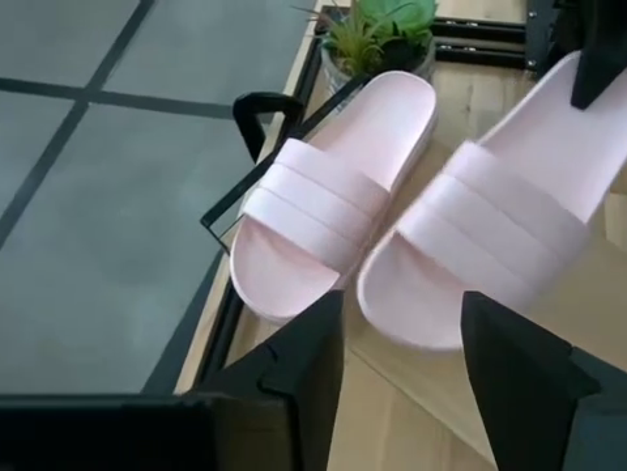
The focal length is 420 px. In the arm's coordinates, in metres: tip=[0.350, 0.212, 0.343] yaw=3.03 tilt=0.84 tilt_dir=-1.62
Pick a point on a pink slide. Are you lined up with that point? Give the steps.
Pink slide: pixel (487, 236)
Spot straight below the gripper: (409, 426)
Offset right in the image ~ 0.047 m
Offset up in the image ~ 0.080 m
Image right, in the arm's axes = (cos(yaw), sin(yaw)) = (cos(3.03), sin(3.03)) = (-0.994, 0.111)
Image up, in the arm's axes = (-sin(yaw), cos(yaw)) = (-0.111, -0.994)
Move = offset right * image right + offset up * image up = 0.047 * (-0.994, 0.111) + 0.080 * (-0.111, -0.994) = (-0.056, -0.074) m
Goal = tip + move = (0.350, 0.212) + (-0.056, -0.074) = (0.294, 0.138) m
Length of the move = sqrt((-0.056)**2 + (-0.074)**2) = 0.093 m
Lined up (within 0.02 m)? 0.093 >= 0.02, so no
